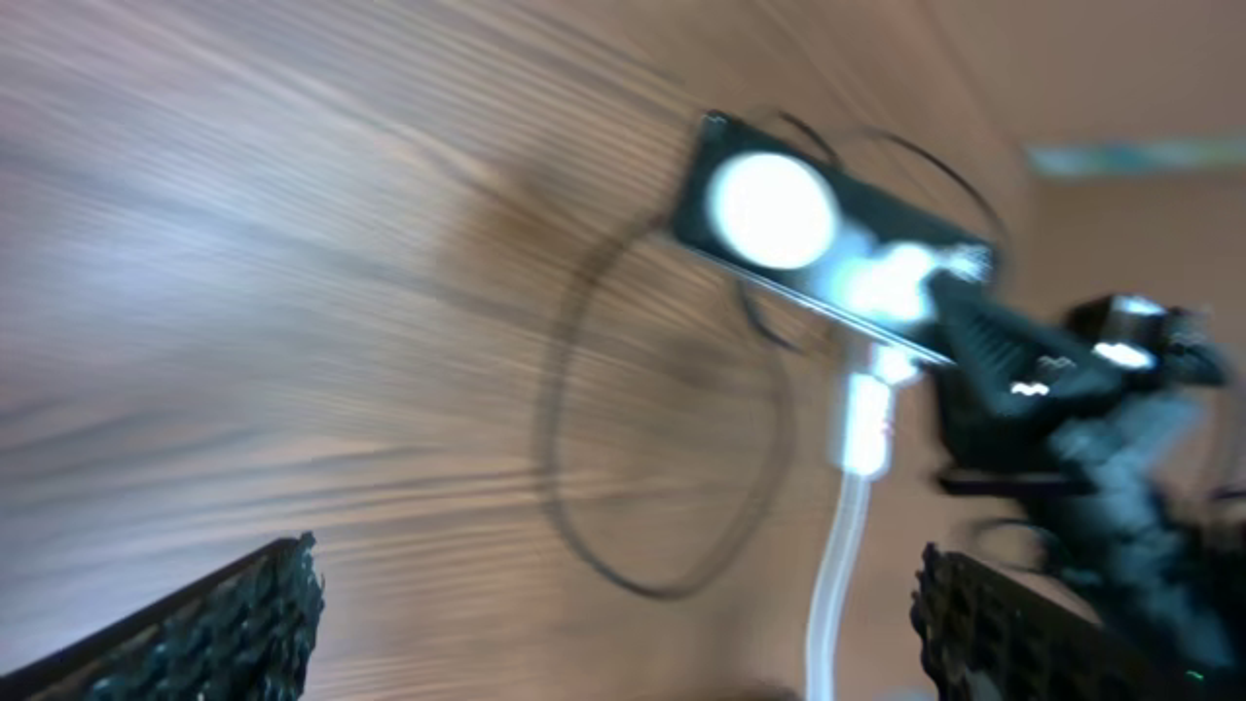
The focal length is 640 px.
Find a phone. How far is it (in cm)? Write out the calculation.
Location: (820, 236)
Opposite edges: (687, 173), (928, 288)
Span in the image = √((928 - 687)² + (288 - 173)²) = 267 px
True span ≈ 12.8 cm
Depth = focal length × true span / span in the image = 640 × 12.8 / 267 = 30.7 cm
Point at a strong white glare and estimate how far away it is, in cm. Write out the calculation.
Location: (771, 203)
Opposite edges: (707, 210), (838, 210)
Span in the image = 838 - 707 = 131 px
True span ≈ 6.3 cm
Depth = focal length × true span / span in the image = 640 × 6.3 / 131 = 30.8 cm
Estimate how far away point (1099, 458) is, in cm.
25.8
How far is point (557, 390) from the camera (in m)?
0.413
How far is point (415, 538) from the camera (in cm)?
35.8
